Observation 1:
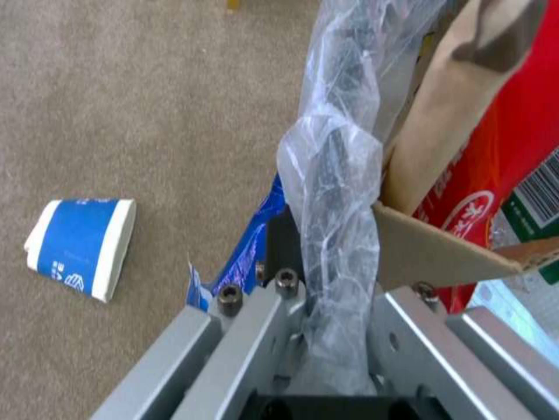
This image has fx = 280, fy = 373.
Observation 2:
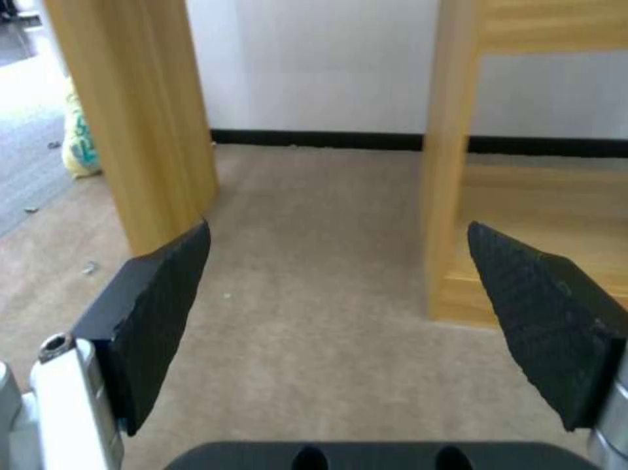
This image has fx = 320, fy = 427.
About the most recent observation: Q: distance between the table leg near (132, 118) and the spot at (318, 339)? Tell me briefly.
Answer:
516 mm
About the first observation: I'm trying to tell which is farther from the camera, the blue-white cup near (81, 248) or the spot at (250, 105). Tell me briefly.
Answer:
The spot at (250, 105), by depth.
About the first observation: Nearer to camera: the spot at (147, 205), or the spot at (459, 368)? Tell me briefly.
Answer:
I'd say the spot at (459, 368).
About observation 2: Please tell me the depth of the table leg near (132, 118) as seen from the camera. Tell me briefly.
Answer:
Roughly 653 mm from the viewpoint.
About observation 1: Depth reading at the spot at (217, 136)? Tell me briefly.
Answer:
Roughly 486 mm.
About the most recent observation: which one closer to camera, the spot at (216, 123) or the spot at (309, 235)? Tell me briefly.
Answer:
The spot at (309, 235).
